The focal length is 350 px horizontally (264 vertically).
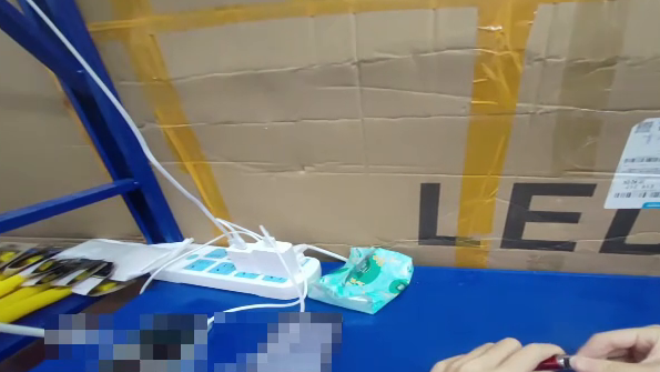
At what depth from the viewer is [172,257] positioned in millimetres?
496

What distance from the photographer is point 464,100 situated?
0.39m

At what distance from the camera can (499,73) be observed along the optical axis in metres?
0.37

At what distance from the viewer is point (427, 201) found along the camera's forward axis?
0.45 meters

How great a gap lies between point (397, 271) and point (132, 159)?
0.40 meters

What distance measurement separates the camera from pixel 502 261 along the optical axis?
0.46m

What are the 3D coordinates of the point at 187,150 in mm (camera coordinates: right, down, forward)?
(-184, -55, 503)

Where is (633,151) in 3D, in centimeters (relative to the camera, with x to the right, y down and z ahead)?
(32.2, -4.8, 36.0)

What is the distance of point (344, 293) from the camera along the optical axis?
1.269 feet

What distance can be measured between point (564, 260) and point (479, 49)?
347mm

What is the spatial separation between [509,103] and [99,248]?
635 millimetres

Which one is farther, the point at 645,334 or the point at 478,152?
the point at 478,152

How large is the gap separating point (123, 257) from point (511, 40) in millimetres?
595

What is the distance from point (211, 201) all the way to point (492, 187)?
385 millimetres

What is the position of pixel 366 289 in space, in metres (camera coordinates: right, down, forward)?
(0.045, 0.166, 0.400)

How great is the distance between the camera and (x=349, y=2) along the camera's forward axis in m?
0.39

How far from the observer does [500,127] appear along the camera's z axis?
1.283ft

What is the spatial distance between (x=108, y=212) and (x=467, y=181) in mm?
582

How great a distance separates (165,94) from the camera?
47.5 centimetres
